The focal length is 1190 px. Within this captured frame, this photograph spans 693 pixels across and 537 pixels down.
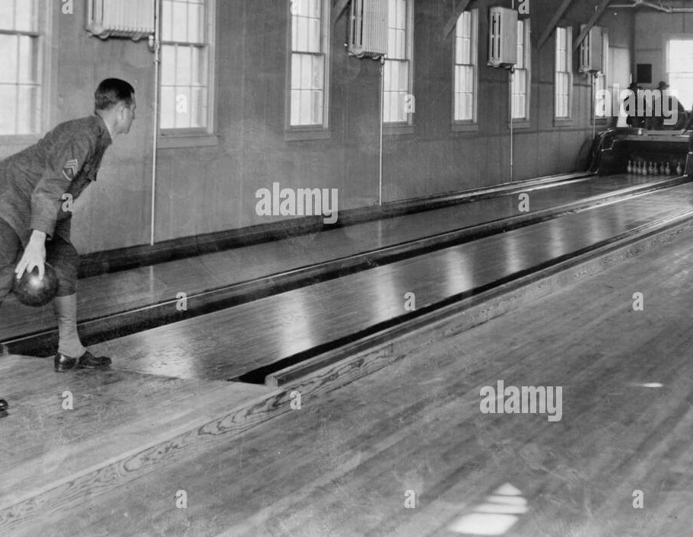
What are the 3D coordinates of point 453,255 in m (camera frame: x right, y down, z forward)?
(0.87, -0.11, 9.72)

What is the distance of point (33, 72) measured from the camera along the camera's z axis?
27.3 ft

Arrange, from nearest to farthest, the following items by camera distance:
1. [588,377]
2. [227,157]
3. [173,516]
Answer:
[173,516], [588,377], [227,157]

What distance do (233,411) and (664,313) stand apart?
12.4 feet

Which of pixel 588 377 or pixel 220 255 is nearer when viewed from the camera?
pixel 588 377

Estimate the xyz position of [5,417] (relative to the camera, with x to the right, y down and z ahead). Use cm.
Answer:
(-130, 57, 450)

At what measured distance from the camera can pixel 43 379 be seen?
510cm

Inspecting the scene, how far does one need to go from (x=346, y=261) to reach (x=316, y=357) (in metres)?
3.41

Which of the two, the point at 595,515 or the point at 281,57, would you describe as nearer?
the point at 595,515

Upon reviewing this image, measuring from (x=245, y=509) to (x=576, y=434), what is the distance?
157cm

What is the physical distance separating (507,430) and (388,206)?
8.25 metres

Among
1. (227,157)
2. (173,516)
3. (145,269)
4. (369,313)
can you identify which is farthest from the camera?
(227,157)

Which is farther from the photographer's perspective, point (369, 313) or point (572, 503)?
point (369, 313)

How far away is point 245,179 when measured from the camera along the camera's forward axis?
10.9m

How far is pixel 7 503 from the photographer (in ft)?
11.8

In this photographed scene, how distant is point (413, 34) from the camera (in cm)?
1418

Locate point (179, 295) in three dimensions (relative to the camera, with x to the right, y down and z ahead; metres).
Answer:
(-1.04, 0.17, 7.40)

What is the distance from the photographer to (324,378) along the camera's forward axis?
5562mm

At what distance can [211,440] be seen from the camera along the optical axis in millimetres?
4609

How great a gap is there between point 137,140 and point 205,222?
1202mm

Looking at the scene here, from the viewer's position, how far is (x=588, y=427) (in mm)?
4962

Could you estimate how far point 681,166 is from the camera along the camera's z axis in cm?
2000

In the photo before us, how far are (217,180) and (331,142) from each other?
2221 millimetres
